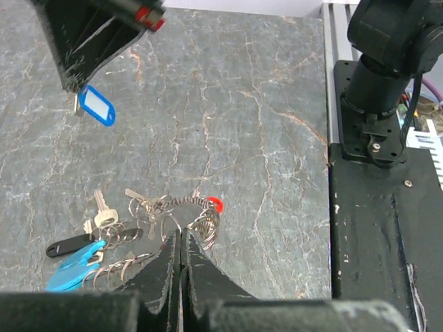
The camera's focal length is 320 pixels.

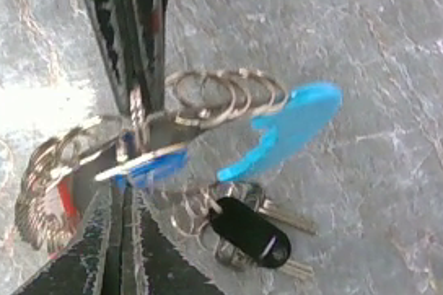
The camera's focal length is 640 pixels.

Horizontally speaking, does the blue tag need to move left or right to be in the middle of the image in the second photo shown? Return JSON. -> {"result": "left"}
